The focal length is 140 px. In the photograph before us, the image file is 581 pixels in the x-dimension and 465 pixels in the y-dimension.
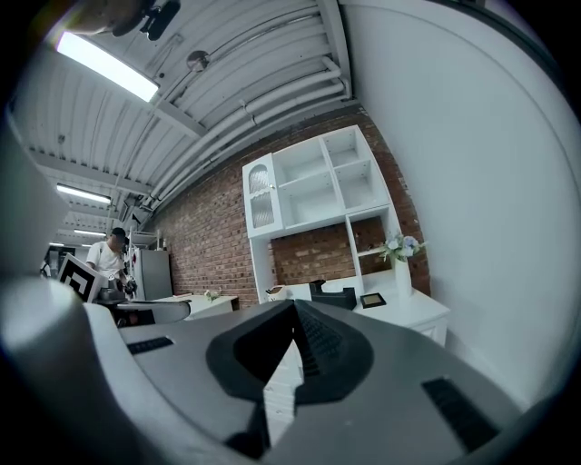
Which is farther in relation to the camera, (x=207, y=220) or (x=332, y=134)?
(x=207, y=220)

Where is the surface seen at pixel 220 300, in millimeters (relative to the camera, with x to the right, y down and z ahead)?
(-763, 700, 1258)

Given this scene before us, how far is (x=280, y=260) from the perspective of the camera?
123.0 centimetres

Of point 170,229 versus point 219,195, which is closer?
point 219,195

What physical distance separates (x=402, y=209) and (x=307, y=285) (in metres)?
0.98

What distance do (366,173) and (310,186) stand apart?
1.434 feet

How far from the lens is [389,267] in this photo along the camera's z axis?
2.945 ft

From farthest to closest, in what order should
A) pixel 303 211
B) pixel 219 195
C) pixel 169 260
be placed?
1. pixel 169 260
2. pixel 219 195
3. pixel 303 211

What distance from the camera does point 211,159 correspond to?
1553mm

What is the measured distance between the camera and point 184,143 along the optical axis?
1.46 m

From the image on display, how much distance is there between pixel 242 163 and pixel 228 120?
52.9 centimetres

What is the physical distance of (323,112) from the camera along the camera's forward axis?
122.6 centimetres

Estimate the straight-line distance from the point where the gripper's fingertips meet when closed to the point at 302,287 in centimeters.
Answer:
103.3

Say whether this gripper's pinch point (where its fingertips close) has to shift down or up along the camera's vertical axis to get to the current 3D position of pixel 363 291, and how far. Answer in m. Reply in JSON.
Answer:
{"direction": "down", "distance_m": 0.279}

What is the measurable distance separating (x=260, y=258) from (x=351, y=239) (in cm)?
68.7

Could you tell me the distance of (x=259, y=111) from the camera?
116.4 centimetres

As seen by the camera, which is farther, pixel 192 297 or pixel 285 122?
pixel 192 297

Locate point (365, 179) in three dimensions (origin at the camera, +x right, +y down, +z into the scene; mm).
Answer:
(572, -428, 967)

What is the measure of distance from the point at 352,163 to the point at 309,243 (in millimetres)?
693

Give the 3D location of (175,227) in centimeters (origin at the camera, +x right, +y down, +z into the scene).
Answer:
(-208.1, -10.8, 199.9)

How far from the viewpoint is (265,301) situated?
935mm

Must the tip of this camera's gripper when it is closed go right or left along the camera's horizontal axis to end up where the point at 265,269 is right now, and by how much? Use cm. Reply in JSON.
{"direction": "left", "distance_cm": 21.5}

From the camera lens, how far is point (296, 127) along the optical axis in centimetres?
131.7

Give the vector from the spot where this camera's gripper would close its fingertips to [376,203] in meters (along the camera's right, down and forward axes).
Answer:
(0.496, -0.227, 0.617)

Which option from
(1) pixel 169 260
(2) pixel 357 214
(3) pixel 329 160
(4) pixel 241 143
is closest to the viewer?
(2) pixel 357 214

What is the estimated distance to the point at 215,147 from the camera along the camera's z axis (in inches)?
54.49

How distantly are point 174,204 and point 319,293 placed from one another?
2929 mm
